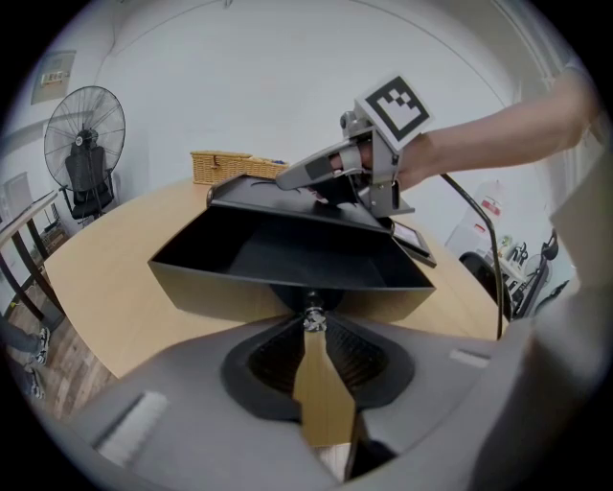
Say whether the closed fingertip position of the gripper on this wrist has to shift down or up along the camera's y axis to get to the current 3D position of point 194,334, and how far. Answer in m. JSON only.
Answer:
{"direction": "down", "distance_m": 0.022}

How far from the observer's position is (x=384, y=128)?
4.04 inches

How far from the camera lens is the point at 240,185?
19.8cm

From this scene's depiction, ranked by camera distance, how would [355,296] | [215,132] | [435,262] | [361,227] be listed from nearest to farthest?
[355,296], [361,227], [435,262], [215,132]

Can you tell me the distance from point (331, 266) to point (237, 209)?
0.138 meters

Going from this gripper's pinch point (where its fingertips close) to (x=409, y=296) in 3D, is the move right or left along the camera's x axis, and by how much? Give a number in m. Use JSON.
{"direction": "right", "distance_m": 0.097}

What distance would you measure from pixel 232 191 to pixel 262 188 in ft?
0.168

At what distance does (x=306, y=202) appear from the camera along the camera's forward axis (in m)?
0.197

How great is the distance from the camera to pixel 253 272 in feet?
0.523

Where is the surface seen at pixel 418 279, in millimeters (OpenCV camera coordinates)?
(130, 42, 146)

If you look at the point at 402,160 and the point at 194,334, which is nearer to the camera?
the point at 194,334

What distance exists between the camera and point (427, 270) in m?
0.252

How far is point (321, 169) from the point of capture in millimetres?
160

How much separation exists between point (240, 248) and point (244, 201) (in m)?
0.064

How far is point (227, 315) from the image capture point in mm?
124

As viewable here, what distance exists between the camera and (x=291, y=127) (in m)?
0.689

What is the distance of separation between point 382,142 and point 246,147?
92.6 centimetres

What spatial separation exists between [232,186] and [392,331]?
23.4 cm

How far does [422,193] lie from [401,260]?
1.072 meters

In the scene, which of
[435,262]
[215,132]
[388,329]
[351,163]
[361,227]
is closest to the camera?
[388,329]

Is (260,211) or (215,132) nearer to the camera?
(260,211)

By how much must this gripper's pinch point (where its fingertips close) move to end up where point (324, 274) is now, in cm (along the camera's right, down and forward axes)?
(1.1, -1.6, 6.7)

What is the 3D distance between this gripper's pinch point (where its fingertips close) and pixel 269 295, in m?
0.043

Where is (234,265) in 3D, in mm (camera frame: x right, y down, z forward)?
(-90, 25, 161)

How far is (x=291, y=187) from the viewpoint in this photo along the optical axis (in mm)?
188

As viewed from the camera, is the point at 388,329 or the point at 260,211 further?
the point at 260,211

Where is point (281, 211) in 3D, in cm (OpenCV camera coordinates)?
(-3.1, -3.7, 15.8)
